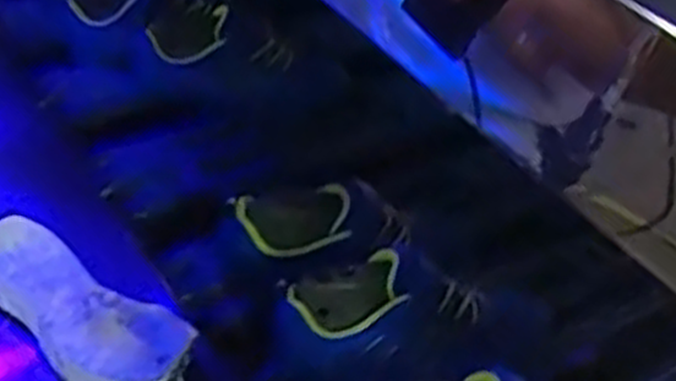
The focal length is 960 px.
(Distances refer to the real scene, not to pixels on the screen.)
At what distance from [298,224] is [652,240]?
0.38 metres

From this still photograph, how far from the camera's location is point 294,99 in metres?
0.88

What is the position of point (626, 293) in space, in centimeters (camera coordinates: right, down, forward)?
(23.8, 8.5, 80.5)

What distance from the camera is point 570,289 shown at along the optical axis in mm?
817

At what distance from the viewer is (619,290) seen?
808 mm

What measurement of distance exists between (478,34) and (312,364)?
1.211 feet

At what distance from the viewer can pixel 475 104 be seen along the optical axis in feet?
2.92

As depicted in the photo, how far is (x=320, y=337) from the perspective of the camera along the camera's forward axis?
2.095 feet

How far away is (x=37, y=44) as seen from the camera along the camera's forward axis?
0.91m

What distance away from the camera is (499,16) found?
857mm

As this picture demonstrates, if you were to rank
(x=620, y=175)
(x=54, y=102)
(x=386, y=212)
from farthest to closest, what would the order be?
(x=620, y=175) > (x=54, y=102) > (x=386, y=212)

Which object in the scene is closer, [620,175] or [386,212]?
[386,212]

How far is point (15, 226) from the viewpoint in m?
0.64

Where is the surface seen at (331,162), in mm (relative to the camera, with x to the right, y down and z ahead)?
(-6, -26, 895)

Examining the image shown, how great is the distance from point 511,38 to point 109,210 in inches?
14.80

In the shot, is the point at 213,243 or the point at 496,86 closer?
the point at 213,243

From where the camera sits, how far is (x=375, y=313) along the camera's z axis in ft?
2.10

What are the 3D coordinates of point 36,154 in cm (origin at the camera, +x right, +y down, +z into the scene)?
(-25.8, -3.0, 81.5)

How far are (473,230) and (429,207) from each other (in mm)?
45

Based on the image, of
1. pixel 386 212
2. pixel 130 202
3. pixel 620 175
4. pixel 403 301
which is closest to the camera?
pixel 403 301

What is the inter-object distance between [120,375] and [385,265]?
0.614ft

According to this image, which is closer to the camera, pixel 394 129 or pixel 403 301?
pixel 403 301

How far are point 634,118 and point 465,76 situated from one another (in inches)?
8.30
